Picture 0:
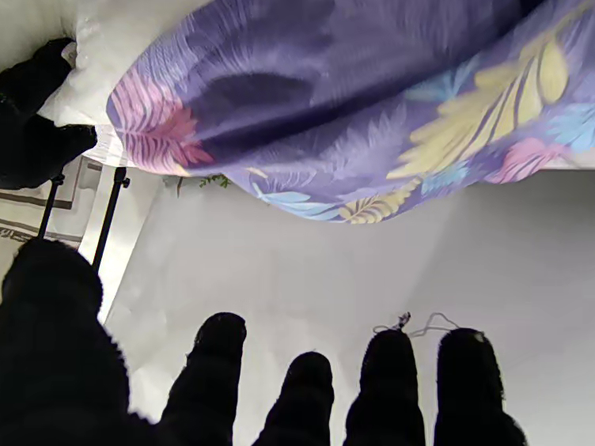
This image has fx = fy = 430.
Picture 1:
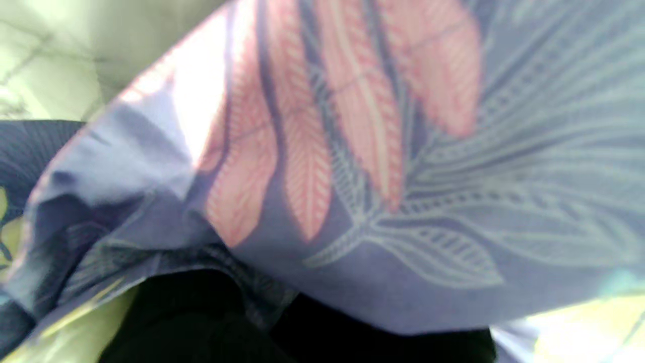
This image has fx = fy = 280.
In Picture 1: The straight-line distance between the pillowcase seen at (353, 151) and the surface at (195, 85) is 0.044 meters.
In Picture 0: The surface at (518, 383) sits 0.480 meters from the camera.
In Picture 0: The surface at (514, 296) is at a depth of 0.508 meters.
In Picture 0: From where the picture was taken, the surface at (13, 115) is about 0.246 meters away.
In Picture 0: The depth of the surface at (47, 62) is 0.248 meters.
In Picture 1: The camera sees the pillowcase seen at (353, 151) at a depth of 0.069 meters.
